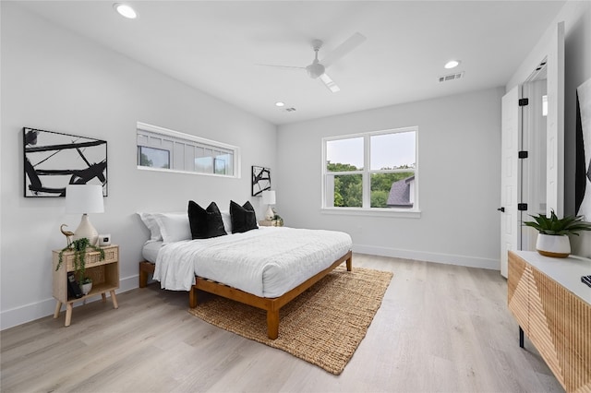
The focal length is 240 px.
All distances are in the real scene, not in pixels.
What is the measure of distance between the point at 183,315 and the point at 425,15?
3.55 metres

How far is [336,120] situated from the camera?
498 cm

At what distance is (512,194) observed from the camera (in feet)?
10.0

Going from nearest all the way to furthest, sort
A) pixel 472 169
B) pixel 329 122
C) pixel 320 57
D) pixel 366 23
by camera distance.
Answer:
pixel 366 23
pixel 320 57
pixel 472 169
pixel 329 122

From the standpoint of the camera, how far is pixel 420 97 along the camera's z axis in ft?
13.3

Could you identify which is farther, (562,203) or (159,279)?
(159,279)

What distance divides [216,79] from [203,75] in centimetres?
19

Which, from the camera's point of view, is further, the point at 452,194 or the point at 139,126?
the point at 452,194

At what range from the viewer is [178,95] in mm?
3488

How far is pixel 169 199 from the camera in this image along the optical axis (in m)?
3.38

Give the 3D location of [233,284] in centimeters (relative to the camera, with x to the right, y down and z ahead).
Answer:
(-54, 77, 214)

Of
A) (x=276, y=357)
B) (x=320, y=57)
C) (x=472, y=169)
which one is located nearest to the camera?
(x=276, y=357)

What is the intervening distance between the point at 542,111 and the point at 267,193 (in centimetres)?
405

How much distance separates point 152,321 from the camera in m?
2.21

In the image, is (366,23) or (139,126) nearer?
(366,23)

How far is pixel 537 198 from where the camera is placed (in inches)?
112

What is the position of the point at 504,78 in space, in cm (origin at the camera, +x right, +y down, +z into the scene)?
(290, -163, 339)

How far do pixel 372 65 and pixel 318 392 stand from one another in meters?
3.33

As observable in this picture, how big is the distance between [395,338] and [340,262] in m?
1.25

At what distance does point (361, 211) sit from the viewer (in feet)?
15.6

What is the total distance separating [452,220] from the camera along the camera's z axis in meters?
4.00

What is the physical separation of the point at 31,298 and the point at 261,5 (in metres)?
3.30

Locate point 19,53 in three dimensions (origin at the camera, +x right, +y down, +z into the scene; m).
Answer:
(-2.42, -1.25, 2.14)
